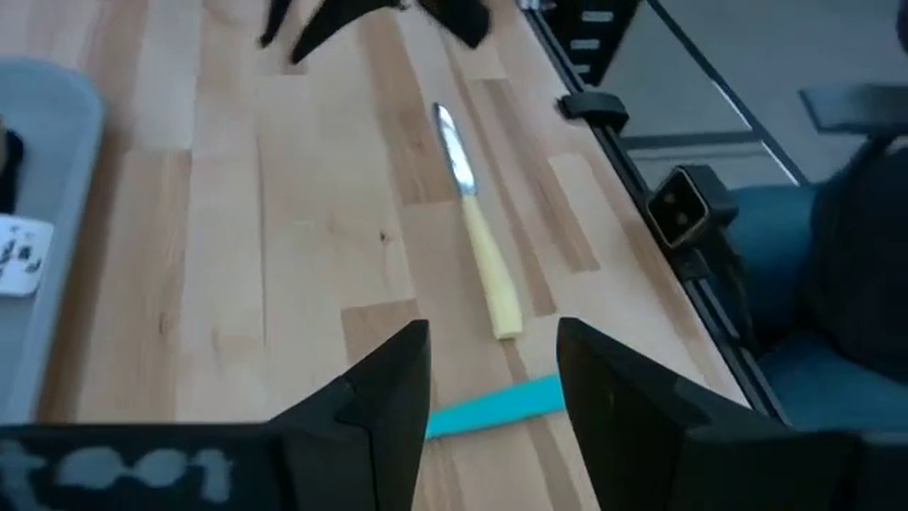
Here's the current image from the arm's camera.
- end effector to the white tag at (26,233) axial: 0.150 m.
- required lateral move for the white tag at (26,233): Left.
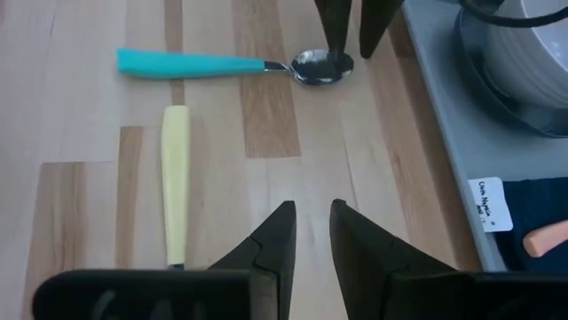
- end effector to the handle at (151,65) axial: 0.128 m.
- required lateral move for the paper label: Right.
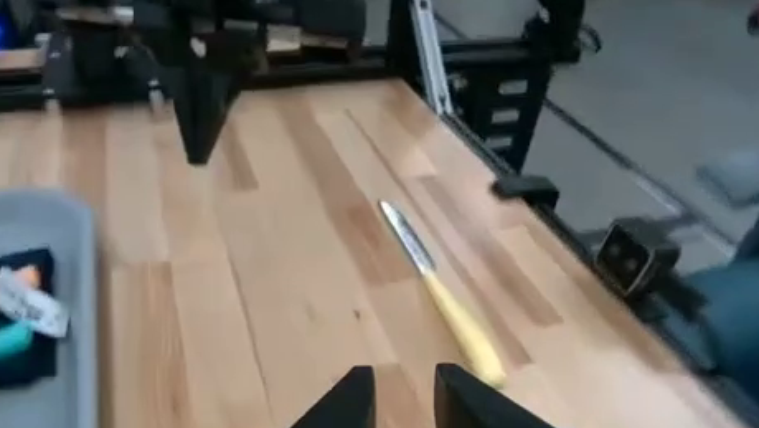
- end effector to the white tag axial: 0.217 m.
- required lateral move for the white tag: Left.
